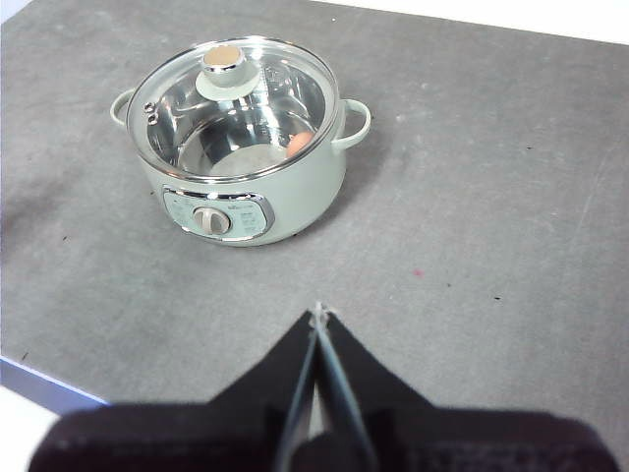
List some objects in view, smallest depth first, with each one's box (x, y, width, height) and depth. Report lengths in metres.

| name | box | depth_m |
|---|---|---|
| glass pot lid | [127, 36, 212, 146] | 0.586 |
| brown egg | [286, 132, 28, 26] | 0.587 |

